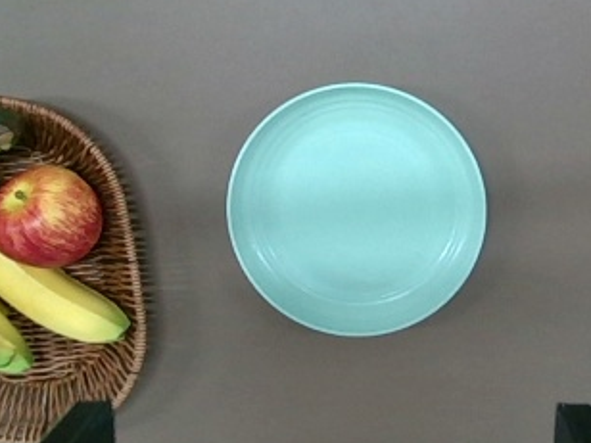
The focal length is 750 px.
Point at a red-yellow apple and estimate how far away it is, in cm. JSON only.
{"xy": [43, 217], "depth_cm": 52.1}
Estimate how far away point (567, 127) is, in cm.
58.0
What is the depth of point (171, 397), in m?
0.62
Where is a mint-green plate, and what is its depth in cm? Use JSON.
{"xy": [354, 186], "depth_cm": 58.6}
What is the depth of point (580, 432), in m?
0.13
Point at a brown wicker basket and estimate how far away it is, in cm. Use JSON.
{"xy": [0, 409], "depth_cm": 60.1}
